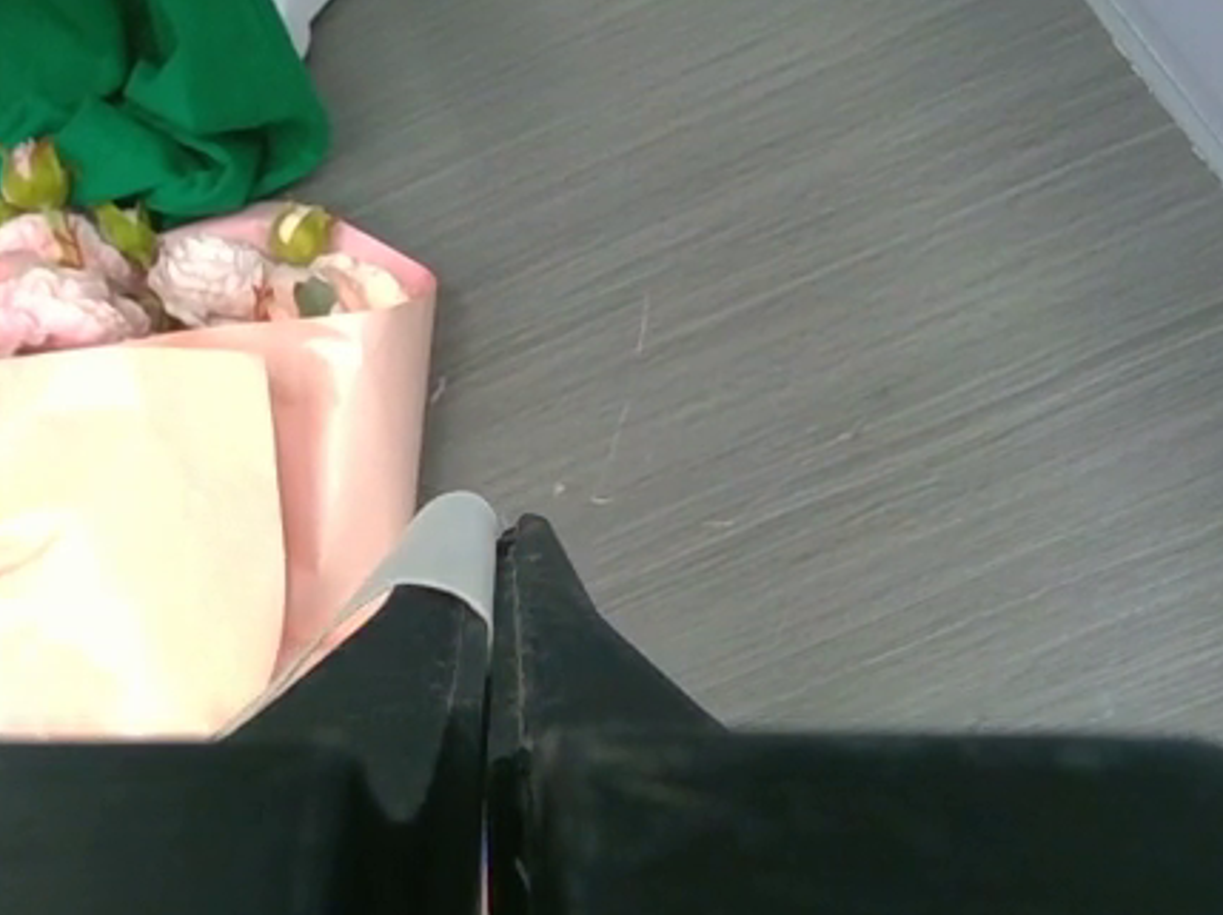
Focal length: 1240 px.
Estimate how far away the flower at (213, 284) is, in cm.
51.1
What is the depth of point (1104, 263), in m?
0.490
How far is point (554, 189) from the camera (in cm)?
56.2
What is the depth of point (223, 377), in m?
0.426
